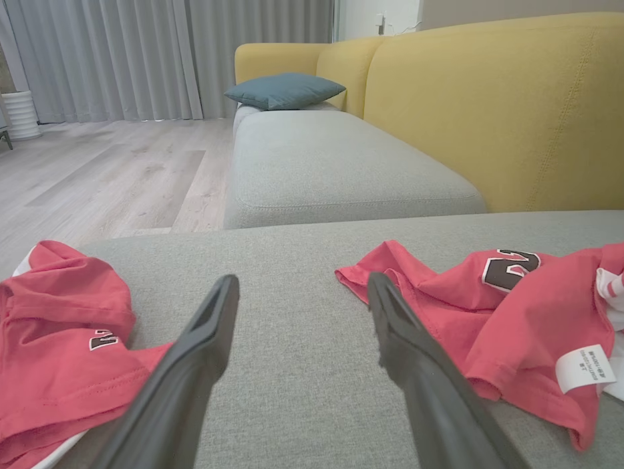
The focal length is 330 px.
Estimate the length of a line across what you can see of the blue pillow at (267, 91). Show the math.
Actual span ≈ 66.7 cm
Edges: (224, 93), (345, 89)
Apparent span = √((345 - 224)² + (93 - 89)²) = 121 px
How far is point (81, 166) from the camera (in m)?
2.012
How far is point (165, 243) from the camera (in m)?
0.437
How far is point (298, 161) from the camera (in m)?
0.773
